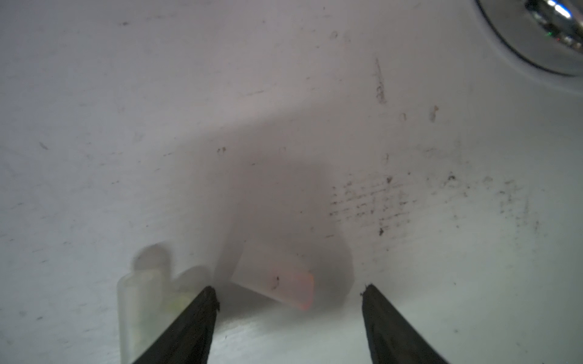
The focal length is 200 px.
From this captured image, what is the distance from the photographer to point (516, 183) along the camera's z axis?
0.117m

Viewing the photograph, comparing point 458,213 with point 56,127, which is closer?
point 56,127

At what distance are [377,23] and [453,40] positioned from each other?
0.043m

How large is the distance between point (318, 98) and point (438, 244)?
98 mm

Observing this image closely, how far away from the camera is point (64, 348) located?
0.089 m

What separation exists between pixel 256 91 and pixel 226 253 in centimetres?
7.2

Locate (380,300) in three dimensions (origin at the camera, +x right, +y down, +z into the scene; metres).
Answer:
(0.036, 0.045, 0.082)

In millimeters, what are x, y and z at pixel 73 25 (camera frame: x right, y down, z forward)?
(-89, -59, 84)

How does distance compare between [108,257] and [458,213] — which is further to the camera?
[458,213]

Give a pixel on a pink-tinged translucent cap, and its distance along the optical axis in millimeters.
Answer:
[274,281], 101 millimeters

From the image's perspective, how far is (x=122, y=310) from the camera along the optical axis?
0.091 m

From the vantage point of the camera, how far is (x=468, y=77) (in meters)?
0.110

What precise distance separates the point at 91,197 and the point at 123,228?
1.8 centimetres

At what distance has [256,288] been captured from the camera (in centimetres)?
10.0

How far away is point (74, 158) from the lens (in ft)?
0.282

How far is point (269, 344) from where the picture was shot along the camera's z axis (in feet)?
0.335

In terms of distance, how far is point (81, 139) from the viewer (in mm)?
86
